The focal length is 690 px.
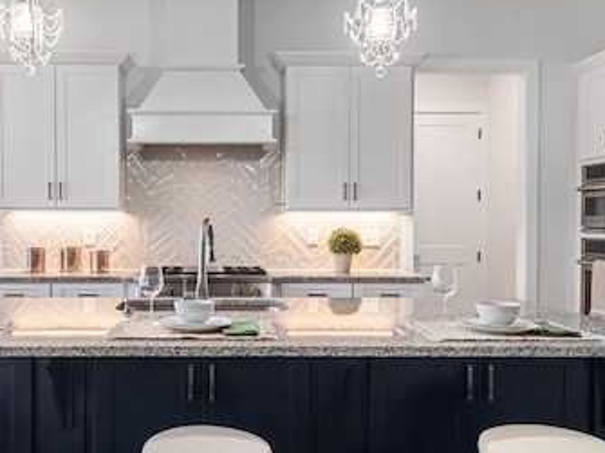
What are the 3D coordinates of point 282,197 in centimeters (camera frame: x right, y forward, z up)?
(-16, 512, 21)

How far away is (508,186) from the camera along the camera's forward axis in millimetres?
6789

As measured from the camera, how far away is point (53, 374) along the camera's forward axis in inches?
84.7

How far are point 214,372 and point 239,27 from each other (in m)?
3.54

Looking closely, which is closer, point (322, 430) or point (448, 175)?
point (322, 430)

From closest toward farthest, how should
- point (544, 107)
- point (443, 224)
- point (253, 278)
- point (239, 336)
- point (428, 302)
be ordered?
1. point (239, 336)
2. point (428, 302)
3. point (253, 278)
4. point (544, 107)
5. point (443, 224)

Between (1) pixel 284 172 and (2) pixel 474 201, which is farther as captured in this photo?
(2) pixel 474 201

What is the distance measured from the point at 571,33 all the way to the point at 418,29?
1.20 metres

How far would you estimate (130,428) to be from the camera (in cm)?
220

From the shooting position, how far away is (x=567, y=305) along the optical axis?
219 inches

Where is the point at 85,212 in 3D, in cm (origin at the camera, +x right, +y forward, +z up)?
(-164, 505, 11)

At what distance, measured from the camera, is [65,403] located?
218 cm

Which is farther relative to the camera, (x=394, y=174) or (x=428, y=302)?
(x=394, y=174)

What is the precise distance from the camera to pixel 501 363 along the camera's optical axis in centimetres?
239

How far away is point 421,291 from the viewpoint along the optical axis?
4.85 meters

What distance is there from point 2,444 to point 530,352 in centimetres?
170

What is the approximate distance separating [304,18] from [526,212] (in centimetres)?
226

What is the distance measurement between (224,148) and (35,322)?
10.1ft

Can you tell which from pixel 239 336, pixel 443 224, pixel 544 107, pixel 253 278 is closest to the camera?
pixel 239 336

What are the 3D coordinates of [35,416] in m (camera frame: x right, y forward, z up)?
(-0.89, 2.17, -0.63)

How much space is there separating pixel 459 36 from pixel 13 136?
11.2 feet

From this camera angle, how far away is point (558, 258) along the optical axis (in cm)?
557

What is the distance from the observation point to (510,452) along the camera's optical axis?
6.33ft
